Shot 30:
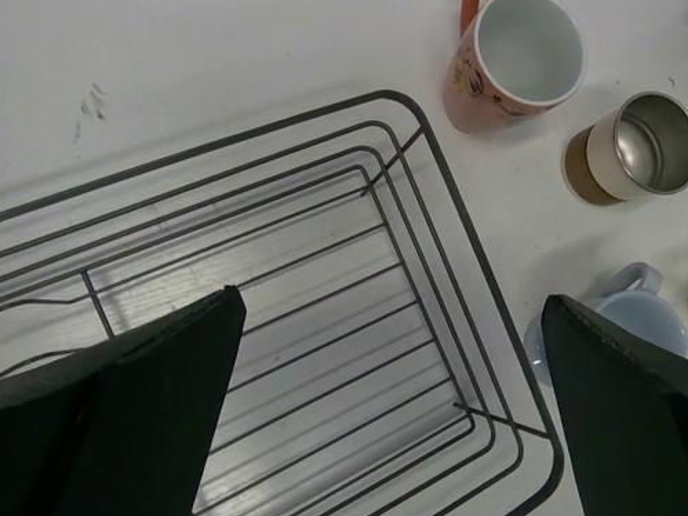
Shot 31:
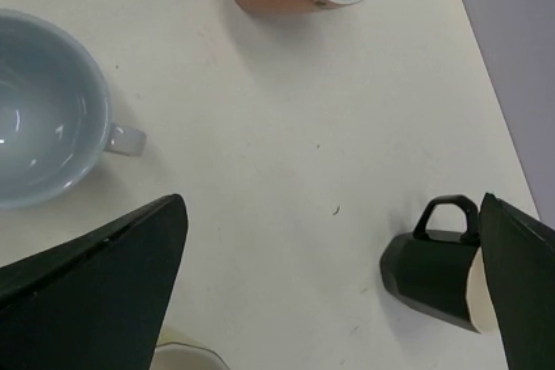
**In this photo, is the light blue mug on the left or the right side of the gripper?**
Left

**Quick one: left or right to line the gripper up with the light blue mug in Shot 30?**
Right

